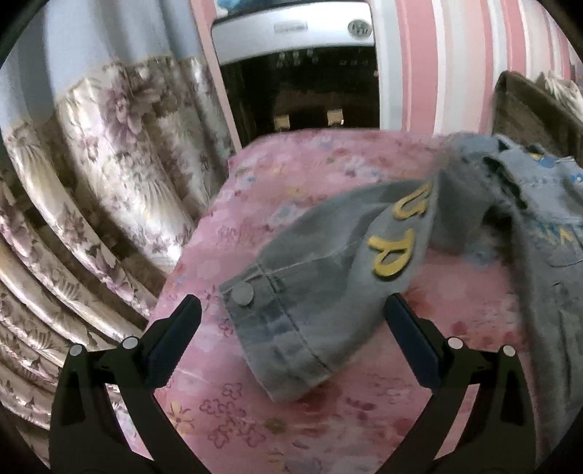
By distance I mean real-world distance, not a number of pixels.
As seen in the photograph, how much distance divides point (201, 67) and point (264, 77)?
37.2cm

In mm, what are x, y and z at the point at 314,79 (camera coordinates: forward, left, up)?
(409, -50, 340)

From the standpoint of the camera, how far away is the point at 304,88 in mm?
430

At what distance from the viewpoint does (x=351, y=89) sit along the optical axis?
1.388ft

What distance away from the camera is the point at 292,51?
35.9cm

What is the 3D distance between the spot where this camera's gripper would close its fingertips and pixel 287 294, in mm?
17

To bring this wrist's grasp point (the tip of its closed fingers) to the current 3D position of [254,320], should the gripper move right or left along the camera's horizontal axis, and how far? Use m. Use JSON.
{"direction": "left", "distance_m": 0.024}

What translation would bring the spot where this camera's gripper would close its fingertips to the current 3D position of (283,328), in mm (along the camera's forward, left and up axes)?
(1, 5, -24)

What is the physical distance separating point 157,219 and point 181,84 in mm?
353

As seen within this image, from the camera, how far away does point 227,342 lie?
0.473ft

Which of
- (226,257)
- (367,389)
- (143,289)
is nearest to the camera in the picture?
(367,389)

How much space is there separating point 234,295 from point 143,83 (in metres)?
0.451

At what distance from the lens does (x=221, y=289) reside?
0.166 metres

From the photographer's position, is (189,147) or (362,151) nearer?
(362,151)

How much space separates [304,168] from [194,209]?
13.37 inches

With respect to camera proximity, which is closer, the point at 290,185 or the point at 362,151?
the point at 290,185

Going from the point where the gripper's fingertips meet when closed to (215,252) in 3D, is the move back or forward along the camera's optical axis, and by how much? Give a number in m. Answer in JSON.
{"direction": "forward", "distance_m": 0.082}

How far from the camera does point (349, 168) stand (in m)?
0.280

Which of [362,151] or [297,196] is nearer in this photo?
[297,196]

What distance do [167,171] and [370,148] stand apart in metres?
0.412

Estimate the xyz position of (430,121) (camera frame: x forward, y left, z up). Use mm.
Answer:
(685, -550, 443)

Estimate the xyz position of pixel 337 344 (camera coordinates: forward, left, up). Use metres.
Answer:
(0.114, -0.026, -0.062)

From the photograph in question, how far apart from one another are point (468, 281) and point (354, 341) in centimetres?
11.5

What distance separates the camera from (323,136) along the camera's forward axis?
366 millimetres

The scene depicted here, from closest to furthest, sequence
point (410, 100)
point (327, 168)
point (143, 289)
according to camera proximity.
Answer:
point (327, 168) → point (143, 289) → point (410, 100)

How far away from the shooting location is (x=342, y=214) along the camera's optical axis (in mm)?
181

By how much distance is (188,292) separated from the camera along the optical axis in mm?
181
